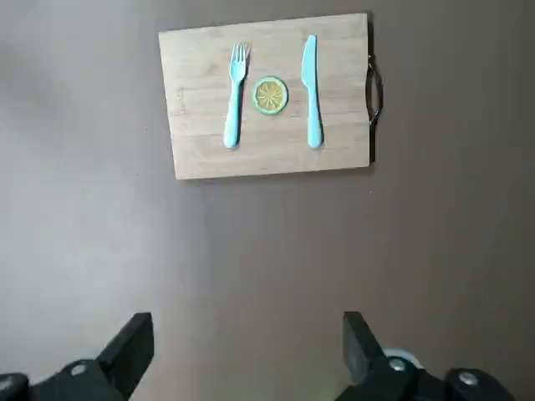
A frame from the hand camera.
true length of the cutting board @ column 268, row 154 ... 36.1 cm
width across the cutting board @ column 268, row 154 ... 24.5 cm
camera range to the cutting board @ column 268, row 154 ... 55.2 cm
